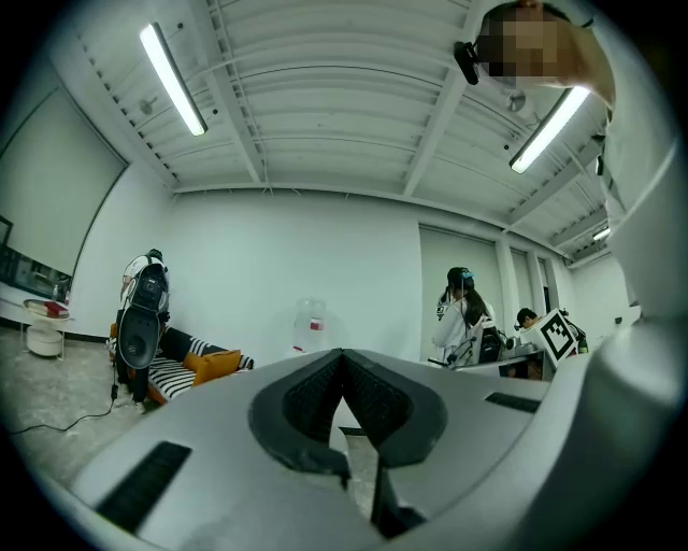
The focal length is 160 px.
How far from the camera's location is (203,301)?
5.011 feet

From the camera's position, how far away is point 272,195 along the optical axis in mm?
1985

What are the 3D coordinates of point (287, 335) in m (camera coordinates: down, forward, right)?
(0.636, 1.499, -0.544)

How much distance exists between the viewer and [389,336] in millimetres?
1531

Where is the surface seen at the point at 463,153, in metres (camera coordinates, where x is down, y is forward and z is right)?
(-1.250, 1.236, 1.285)

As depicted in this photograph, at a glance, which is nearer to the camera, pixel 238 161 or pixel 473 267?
pixel 238 161

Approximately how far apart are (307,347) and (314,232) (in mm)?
1227

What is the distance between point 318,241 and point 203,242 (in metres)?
1.572

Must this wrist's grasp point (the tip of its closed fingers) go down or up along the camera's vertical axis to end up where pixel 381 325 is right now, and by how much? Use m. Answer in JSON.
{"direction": "down", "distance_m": 0.495}

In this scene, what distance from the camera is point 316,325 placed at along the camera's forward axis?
1286mm

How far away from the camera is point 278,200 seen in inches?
77.22

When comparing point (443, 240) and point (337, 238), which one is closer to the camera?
point (337, 238)

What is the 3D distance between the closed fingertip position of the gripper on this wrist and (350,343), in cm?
153.5

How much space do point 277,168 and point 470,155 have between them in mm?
2264

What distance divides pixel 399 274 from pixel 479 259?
152.7 cm

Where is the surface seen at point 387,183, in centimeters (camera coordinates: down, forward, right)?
(-111.1, 185.2, 57.1)

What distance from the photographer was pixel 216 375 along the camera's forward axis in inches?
35.42

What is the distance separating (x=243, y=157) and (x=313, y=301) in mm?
1762

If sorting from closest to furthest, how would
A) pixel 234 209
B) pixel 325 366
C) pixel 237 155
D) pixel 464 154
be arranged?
pixel 325 366
pixel 464 154
pixel 237 155
pixel 234 209

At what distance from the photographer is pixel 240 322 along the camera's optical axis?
59.25 inches

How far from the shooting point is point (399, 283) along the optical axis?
1702 mm

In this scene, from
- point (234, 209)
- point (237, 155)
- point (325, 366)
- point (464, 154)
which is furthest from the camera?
point (234, 209)

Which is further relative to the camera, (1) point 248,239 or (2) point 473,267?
(2) point 473,267

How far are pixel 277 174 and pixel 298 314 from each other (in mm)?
1757

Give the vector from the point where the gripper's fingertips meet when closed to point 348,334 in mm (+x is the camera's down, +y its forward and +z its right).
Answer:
(564, 1413, 57)

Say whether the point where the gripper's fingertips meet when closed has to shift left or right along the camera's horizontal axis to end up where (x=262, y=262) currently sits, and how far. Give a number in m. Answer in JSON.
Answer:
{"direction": "left", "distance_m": 0.903}

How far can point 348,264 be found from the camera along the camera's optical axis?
1740 mm
